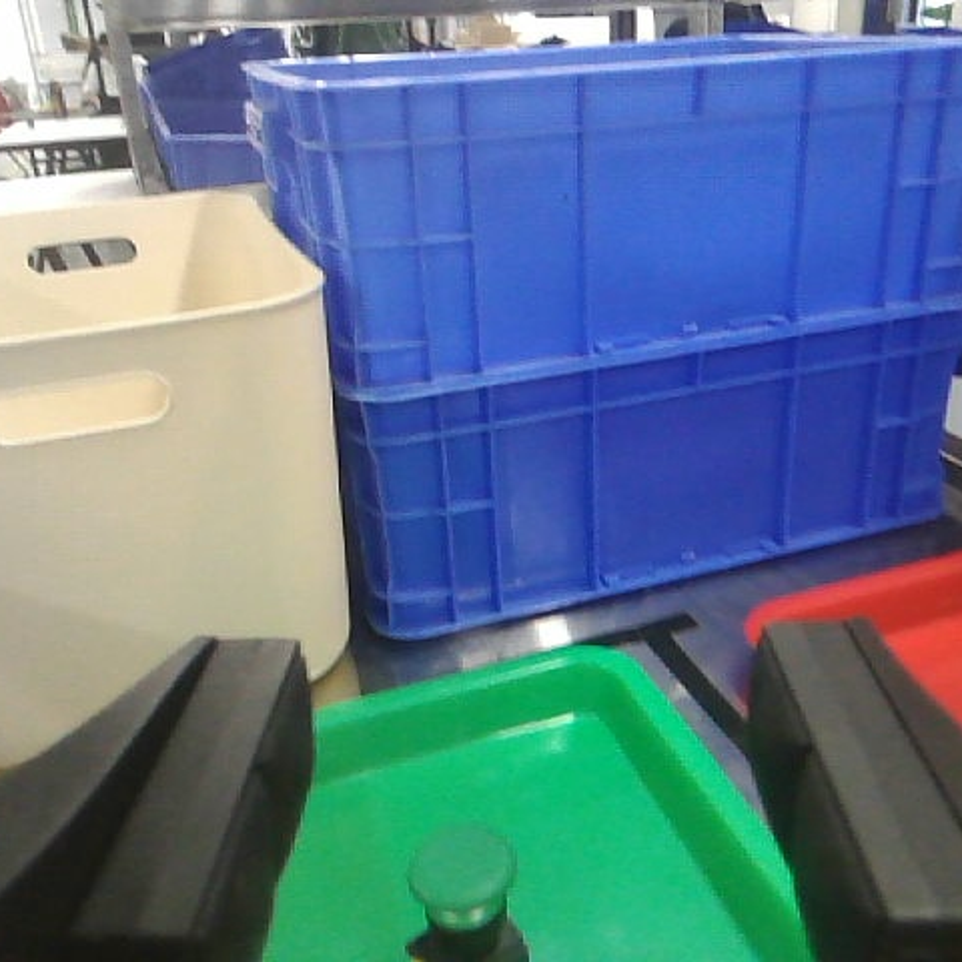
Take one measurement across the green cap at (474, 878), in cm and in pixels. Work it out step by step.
True size ~ 3.5 cm
Edges: (409, 878), (512, 878)
Size in the image = 512 - 409 = 103 px
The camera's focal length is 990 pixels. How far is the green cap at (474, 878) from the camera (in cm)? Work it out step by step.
Distance = focal length * true size / size in the image = 990 * 3.5 / 103 = 33.6 cm
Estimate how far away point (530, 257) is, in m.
0.54
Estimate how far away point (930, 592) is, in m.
0.59
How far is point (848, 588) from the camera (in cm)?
57.9
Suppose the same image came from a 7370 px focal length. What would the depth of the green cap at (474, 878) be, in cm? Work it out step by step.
Distance = focal length * true size / size in the image = 7370 * 3.5 / 103 = 250.4 cm
